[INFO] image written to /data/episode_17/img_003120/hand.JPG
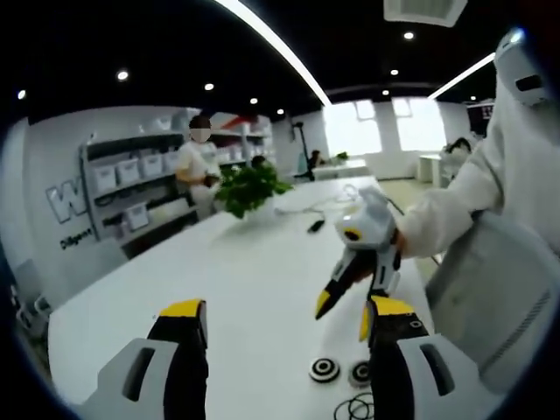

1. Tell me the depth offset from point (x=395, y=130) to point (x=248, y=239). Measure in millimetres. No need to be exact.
around -3272 millimeters
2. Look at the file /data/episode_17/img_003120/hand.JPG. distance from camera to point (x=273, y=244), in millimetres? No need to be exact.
around 649 millimeters
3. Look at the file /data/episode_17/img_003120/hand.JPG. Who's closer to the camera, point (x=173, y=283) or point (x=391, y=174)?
point (x=173, y=283)
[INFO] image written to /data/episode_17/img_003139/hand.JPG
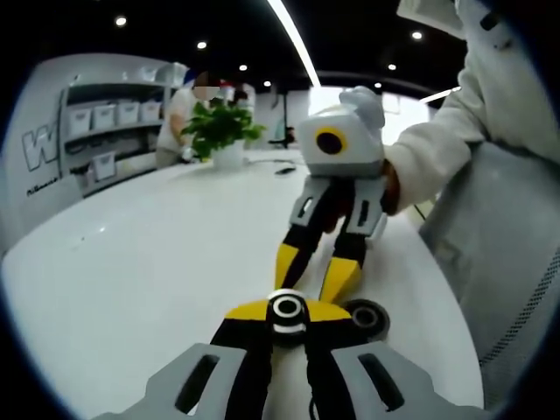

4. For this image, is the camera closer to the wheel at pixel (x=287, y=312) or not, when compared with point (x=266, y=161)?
yes
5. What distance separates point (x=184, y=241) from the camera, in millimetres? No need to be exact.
around 233 millimeters
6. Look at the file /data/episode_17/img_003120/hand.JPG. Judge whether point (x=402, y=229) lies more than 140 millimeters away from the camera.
yes
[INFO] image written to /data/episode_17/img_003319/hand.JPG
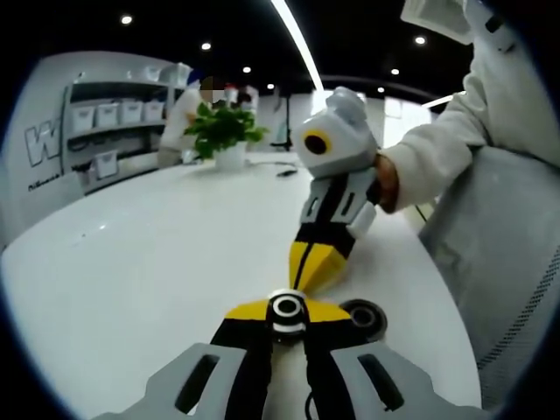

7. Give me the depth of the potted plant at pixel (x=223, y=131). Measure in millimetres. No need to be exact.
around 657 millimeters
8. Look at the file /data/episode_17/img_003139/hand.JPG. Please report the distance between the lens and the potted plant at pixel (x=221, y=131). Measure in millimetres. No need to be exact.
around 652 millimeters
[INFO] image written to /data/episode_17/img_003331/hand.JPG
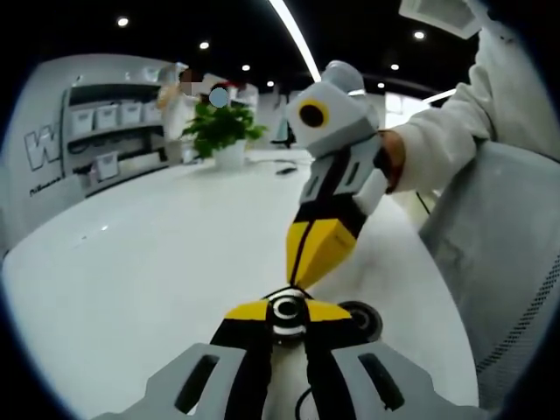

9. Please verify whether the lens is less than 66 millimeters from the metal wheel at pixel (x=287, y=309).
no
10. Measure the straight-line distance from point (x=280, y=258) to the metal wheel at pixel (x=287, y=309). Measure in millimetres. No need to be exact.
around 93 millimeters
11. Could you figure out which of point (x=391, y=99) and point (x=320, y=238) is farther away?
point (x=391, y=99)
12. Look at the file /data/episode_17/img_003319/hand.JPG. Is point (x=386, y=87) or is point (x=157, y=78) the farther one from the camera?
point (x=386, y=87)
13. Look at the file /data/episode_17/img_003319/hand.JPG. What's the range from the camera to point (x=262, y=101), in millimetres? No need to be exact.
around 4305 millimeters
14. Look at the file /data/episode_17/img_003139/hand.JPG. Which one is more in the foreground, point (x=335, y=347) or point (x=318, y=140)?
point (x=335, y=347)
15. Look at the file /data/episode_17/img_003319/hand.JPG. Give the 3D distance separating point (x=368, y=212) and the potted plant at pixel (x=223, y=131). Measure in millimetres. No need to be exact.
around 677 millimeters
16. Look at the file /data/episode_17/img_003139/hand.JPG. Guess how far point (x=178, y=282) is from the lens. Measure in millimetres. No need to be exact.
around 161 millimeters
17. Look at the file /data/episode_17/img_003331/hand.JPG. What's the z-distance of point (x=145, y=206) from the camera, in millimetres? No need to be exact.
around 371 millimeters
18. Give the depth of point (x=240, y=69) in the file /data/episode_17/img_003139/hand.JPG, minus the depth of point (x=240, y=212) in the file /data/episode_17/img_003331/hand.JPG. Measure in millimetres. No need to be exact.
2887 millimeters
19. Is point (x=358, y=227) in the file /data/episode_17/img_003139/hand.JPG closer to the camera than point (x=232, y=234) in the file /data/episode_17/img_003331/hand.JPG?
yes
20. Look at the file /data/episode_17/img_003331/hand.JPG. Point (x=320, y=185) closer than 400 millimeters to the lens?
yes
